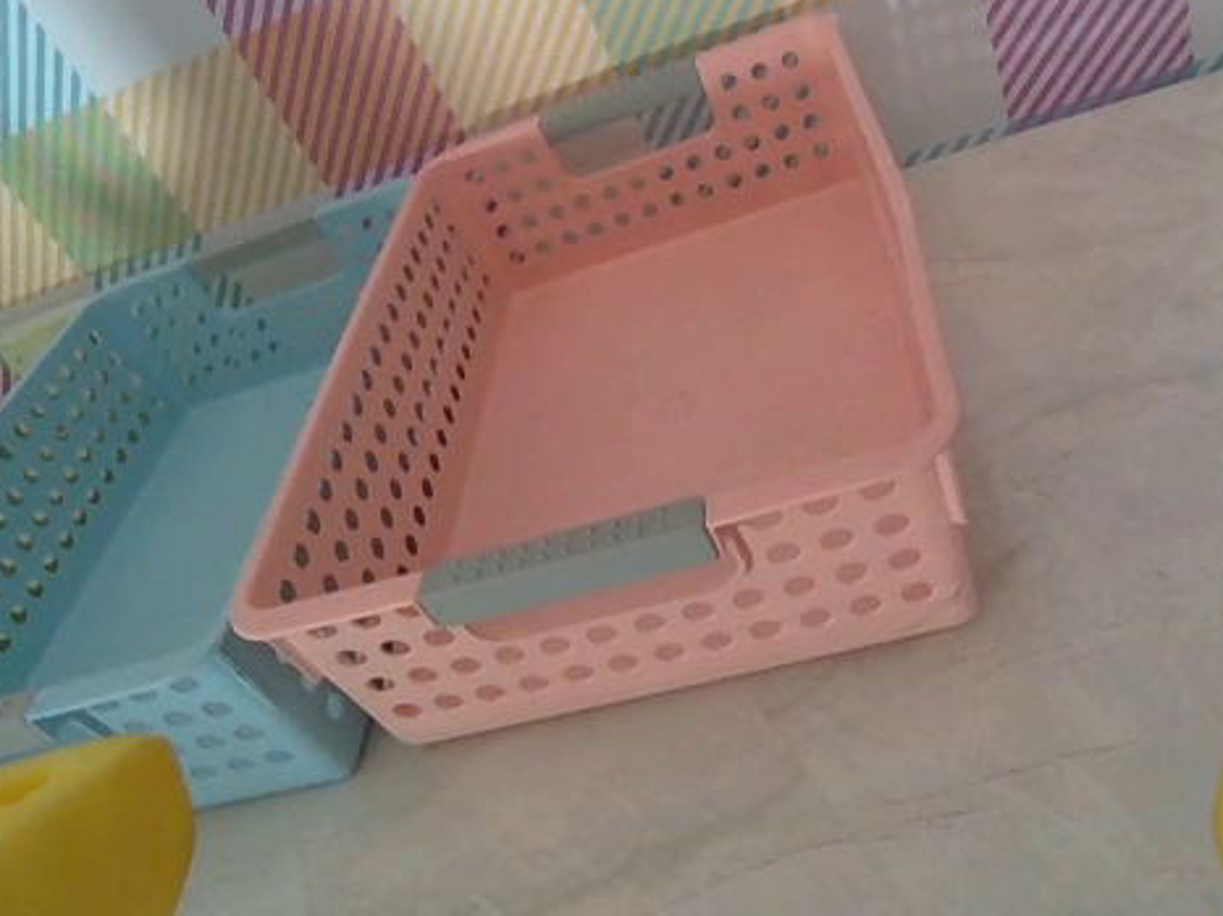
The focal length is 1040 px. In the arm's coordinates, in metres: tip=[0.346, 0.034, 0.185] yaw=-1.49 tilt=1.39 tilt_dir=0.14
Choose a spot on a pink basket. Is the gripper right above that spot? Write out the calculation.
Pink basket: at (670, 366)
Where the gripper would land: below the image
Error right in the image ~ -0.069 m
Error up in the image ~ 0.309 m
Image right, in the arm's axes = (cos(yaw), sin(yaw)) = (cos(-1.49), sin(-1.49)) = (0.081, -0.997)
Image up, in the arm's axes = (-sin(yaw), cos(yaw)) = (0.997, 0.081)
Move = error right * image right + error up * image up = -0.069 * (0.081, -0.997) + 0.309 * (0.997, 0.081) = (0.302, 0.094) m
Target = tip + move = (0.346, 0.034) + (0.302, 0.094) = (0.648, 0.128) m
Distance to move = sqrt(0.302**2 + 0.094**2) = 0.316 m
Lined up (within 0.02 m)? 0.316 >= 0.02, so no
